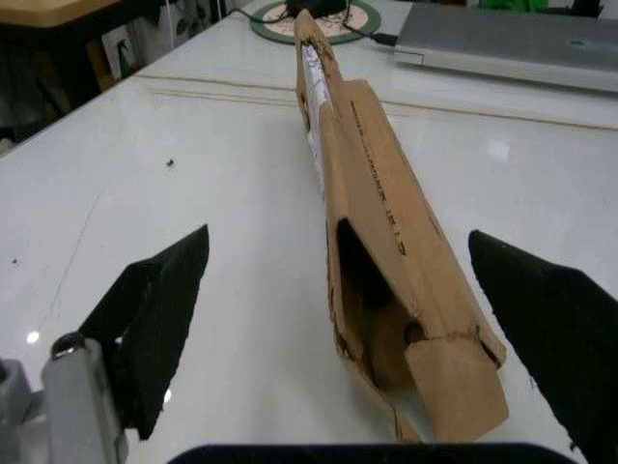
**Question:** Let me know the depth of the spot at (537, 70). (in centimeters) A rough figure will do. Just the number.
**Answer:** 33

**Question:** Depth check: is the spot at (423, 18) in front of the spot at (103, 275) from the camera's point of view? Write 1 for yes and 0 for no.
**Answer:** 0

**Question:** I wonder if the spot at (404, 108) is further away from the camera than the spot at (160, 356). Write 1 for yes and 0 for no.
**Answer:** 1

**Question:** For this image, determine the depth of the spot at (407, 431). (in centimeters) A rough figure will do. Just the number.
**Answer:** 13

